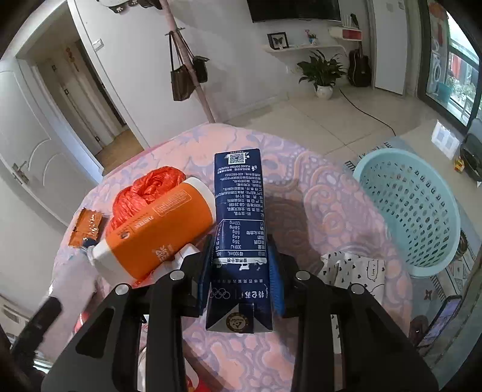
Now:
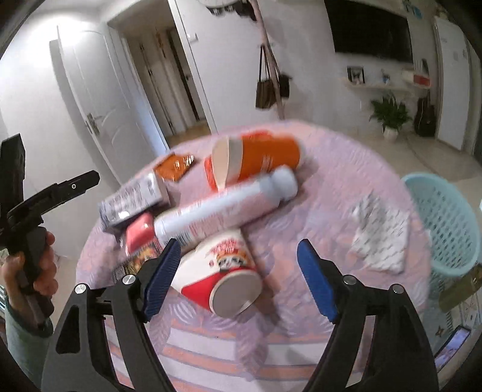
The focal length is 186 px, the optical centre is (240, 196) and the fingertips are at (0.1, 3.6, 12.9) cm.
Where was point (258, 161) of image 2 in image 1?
[152, 257]
